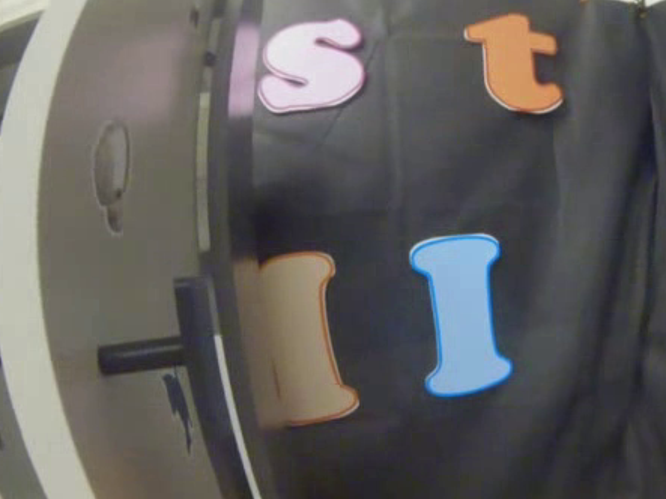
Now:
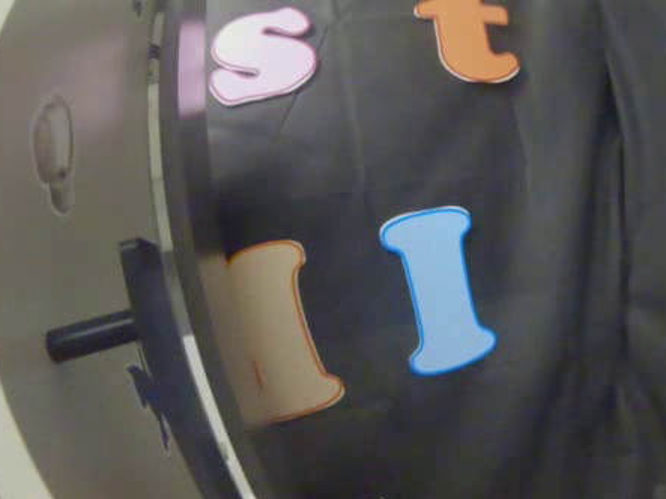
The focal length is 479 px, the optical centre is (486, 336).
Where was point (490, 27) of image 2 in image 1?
[538, 56]
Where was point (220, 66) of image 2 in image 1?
[270, 73]
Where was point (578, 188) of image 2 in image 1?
[609, 224]
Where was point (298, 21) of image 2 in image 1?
[350, 34]
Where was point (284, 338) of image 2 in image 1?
[306, 347]
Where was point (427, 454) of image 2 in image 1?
[432, 473]
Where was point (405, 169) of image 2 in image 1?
[441, 192]
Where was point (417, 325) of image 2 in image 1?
[436, 347]
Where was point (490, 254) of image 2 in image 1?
[516, 284]
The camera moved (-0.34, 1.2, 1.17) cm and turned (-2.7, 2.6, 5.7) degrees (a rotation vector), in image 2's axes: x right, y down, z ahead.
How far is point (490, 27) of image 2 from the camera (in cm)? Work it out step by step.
Same point in image 1: (538, 56)
Lens distortion: too large to triangulate
Estimated depth ≈ 67.3 cm
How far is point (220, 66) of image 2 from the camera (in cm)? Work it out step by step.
Same point in image 1: (270, 73)
Lens distortion: too large to triangulate
Estimated depth ≈ 51.6 cm
